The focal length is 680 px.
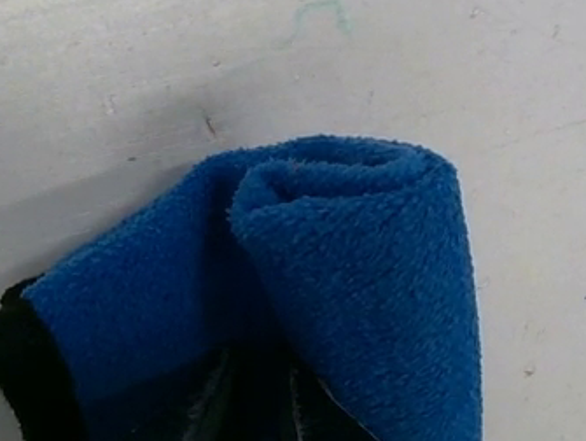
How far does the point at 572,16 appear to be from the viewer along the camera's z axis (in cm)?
19.0

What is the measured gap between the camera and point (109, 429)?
4.97 inches

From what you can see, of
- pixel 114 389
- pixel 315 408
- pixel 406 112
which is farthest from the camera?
pixel 406 112

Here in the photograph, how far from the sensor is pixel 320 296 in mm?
113

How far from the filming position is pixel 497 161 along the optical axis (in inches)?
7.26

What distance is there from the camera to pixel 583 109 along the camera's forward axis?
0.198 m

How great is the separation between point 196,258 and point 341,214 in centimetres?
3.5

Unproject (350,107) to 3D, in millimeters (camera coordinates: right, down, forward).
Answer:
(14, -26, 161)

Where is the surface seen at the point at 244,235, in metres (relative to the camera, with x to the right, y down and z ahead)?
(-0.008, 0.003, 0.114)

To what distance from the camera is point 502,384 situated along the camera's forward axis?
19.8 cm

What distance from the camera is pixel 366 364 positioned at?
11.7 cm

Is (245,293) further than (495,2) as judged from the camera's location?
No

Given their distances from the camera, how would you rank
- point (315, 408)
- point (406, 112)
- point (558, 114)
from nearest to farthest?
point (315, 408)
point (406, 112)
point (558, 114)

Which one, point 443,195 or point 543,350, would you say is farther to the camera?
point 543,350

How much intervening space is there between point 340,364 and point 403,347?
0.44 inches

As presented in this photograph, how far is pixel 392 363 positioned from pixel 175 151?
0.062m

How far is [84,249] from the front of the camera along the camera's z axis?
125 millimetres

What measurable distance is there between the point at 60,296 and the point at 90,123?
3.6 cm

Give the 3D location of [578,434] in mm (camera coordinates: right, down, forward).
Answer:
(93, 70, 218)

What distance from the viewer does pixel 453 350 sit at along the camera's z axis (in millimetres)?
119

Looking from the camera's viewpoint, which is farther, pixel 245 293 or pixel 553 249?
pixel 553 249

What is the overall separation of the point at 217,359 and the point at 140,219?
0.099ft

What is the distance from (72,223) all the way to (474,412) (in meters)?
0.086
